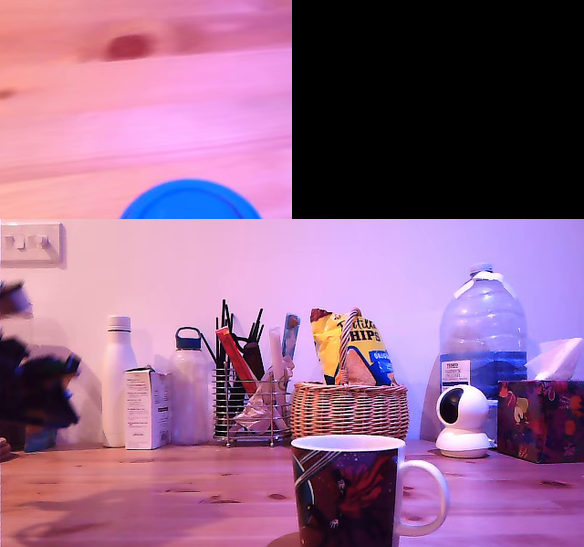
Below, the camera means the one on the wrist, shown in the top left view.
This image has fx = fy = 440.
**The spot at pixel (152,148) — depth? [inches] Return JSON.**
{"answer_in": 9.8}

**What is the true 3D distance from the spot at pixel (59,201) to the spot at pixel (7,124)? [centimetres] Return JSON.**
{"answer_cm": 6.2}

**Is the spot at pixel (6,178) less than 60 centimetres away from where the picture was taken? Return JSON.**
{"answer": true}

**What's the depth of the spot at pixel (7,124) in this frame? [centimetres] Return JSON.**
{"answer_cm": 25.7}

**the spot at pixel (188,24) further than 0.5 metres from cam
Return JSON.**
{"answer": false}

